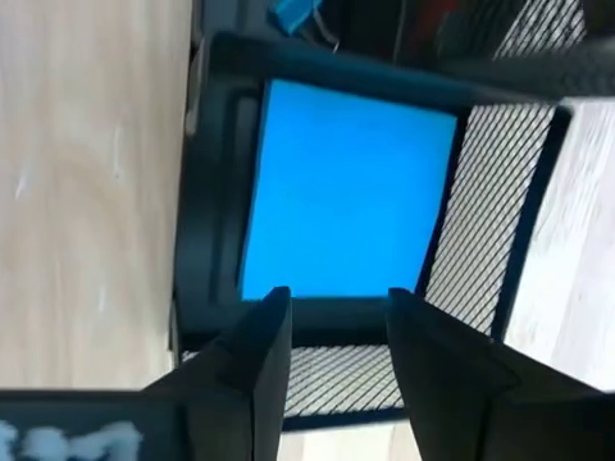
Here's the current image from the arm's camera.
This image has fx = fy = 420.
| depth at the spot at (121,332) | 6 inches |
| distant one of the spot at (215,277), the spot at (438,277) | the spot at (438,277) |
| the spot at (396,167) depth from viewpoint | 6 inches |
